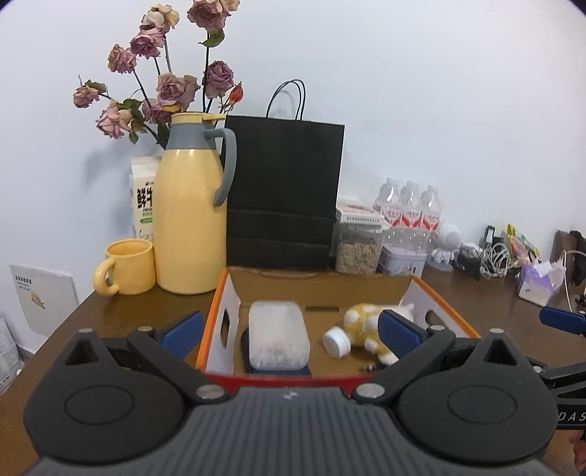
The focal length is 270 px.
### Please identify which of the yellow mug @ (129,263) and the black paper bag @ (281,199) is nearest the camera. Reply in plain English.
The yellow mug, by the look of it.

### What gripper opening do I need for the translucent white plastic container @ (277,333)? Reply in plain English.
Looks like 0.063 metres.

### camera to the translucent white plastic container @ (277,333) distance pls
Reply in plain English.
Somewhere near 0.287 metres.

